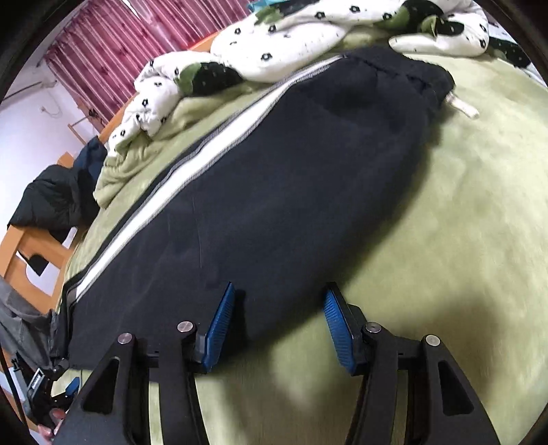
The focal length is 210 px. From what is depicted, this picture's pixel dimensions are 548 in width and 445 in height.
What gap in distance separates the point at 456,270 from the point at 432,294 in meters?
0.019

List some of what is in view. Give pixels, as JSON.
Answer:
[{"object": "bunched quilt", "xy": [274, 45]}]

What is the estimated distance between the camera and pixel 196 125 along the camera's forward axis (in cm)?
49.8

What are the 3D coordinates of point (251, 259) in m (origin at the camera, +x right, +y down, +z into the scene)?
(-0.017, 0.016, 0.133)

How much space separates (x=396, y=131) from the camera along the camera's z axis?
132mm

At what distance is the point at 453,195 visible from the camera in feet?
0.323

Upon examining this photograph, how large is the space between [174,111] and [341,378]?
677 mm

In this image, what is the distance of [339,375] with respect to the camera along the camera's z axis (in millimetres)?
82

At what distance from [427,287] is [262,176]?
0.462ft

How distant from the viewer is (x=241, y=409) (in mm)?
88

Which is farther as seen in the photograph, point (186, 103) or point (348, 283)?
point (186, 103)

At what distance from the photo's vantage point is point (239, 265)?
5.29 inches

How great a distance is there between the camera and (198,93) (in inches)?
17.95

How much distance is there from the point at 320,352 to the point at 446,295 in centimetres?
7.0

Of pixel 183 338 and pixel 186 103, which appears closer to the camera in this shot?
pixel 183 338

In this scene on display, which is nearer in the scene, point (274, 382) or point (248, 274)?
point (274, 382)

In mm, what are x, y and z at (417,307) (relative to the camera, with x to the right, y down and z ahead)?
(68, 36, 82)

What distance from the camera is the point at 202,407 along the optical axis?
0.096m
